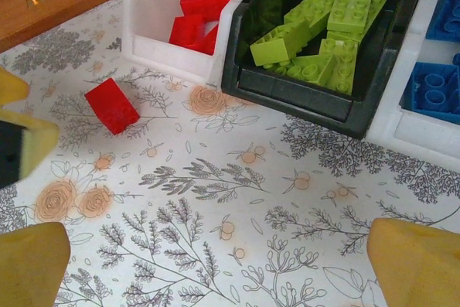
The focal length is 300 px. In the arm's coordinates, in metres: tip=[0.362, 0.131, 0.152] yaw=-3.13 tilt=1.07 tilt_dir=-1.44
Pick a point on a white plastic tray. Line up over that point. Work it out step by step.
White plastic tray: at (151, 3)
Spot straight below the gripper: (261, 288)
Offset right in the image ≈ -0.080 m
Offset up in the image ≈ 0.257 m
Image right, in the arm's axes = (cos(yaw), sin(yaw)) = (cos(-3.13), sin(-3.13)) = (-1.000, -0.012)
Image up, in the arm's axes = (-sin(yaw), cos(yaw)) = (0.012, -1.000)
Move = offset right · image right + offset up · image up = -0.080 · (-1.000, -0.012) + 0.257 · (0.012, -1.000) = (0.083, -0.256) m
New position = tip + move = (0.362, 0.131) + (0.083, -0.256) = (0.445, -0.125) m
Distance to move = √(0.083² + (-0.256)²) = 0.269 m
Lined up already (within 0.02 m)? 0.269 ≥ 0.02, so no
